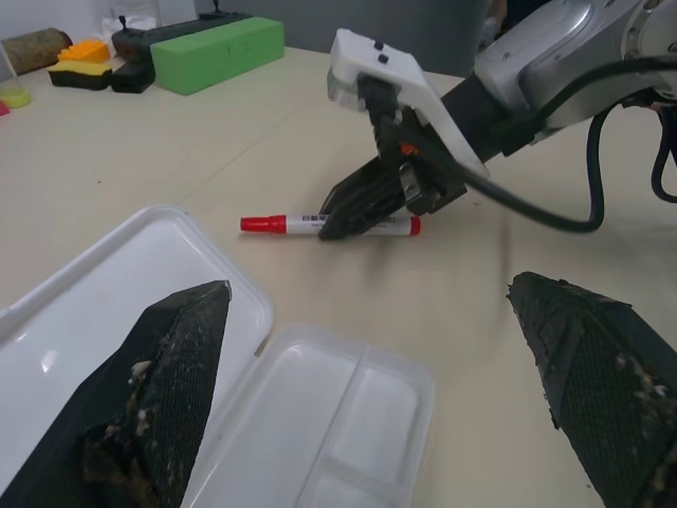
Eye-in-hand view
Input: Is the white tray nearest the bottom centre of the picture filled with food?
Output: No, it is empty.
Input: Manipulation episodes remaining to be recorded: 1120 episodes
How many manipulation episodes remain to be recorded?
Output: There are 1120 episodes remaining to be recorded.
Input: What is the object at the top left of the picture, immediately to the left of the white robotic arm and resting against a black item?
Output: It is a green rectangular block.
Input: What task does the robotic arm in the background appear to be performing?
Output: It appears to be grasping a marker on the table.
Input: Where along the depth axis is the surface at column 154, row 478, counting from the camera?
Output: About 0.062 metres
